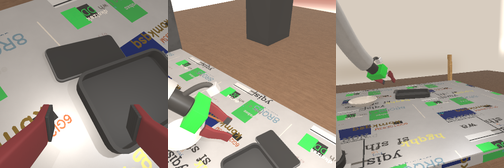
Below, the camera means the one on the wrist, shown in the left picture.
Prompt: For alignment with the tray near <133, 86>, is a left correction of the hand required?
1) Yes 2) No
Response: 2

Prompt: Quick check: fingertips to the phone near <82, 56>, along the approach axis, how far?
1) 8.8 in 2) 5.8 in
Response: 2

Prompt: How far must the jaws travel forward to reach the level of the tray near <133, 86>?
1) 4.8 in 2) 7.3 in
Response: 1

